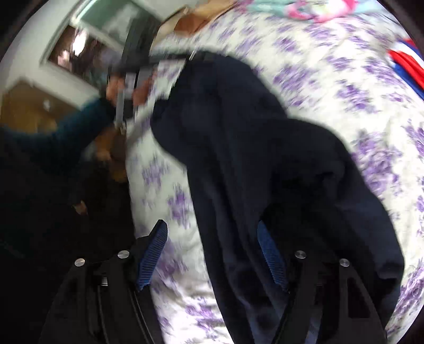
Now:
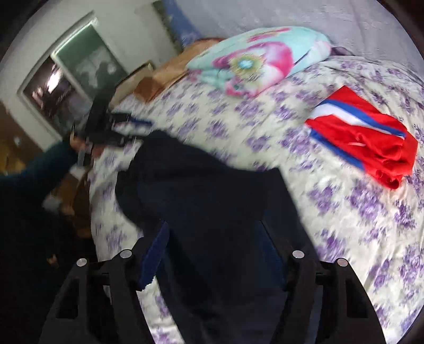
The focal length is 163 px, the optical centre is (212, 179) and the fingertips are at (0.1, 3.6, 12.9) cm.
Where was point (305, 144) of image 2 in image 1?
[391, 76]
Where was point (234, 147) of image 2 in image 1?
[311, 63]
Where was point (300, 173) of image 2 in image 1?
[392, 105]
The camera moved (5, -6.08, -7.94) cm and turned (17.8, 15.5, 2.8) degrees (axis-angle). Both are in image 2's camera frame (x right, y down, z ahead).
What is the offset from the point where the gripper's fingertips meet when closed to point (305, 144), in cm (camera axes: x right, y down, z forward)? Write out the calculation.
Match in image 1: (391, 76)
Lens distortion: too large to triangulate
Estimated depth ≈ 28.5 cm
Right of the camera ≈ 18.9 cm
Down from the camera ≈ -7.1 cm
Offset = (right, down, depth) - fingertips = (18.9, -7.1, 28.5) - (0.1, 3.6, 12.9) = (18.8, -10.7, 15.6) cm
Would closing now pinch that exact spot? no
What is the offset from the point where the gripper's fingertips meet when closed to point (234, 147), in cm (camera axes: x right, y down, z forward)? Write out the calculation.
Match in image 1: (311, 63)
Lens distortion: too large to triangulate
Estimated depth ≈ 34.3 cm
Right of the camera ≈ 4.7 cm
Down from the camera ≈ -6.9 cm
Offset = (right, down, depth) - fingertips = (4.7, -6.9, 34.3) - (0.1, 3.6, 12.9) = (4.6, -10.5, 21.4) cm
Would closing now pinch that exact spot? no
